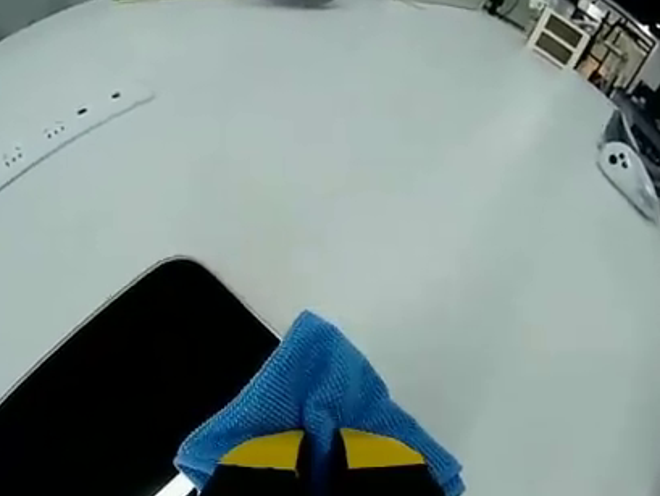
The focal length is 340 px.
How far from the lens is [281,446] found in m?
0.089

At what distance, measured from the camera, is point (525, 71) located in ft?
1.940

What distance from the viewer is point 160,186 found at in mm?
187

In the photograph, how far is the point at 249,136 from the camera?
22.9 cm

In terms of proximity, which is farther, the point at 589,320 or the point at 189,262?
the point at 589,320

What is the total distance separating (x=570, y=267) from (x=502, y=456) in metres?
0.173

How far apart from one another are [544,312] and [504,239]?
6.0cm

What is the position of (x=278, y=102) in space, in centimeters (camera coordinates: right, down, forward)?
(-4.1, -12.1, 26.3)

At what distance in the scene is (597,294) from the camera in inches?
8.90

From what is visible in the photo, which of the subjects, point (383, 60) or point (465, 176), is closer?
point (465, 176)

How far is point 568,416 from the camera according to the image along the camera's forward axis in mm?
156

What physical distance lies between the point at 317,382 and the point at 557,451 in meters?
0.159

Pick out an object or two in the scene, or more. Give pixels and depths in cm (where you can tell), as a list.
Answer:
- blue cloth (318, 399): 11.1 cm
- mirror (97, 419)
- white bench (389, 176): 23.4 cm

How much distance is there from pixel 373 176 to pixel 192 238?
126 mm

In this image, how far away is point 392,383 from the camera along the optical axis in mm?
149

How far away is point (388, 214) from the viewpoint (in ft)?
0.696

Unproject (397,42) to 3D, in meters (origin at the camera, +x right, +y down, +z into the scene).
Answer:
(0.103, -0.306, 0.436)

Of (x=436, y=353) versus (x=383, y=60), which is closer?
(x=436, y=353)
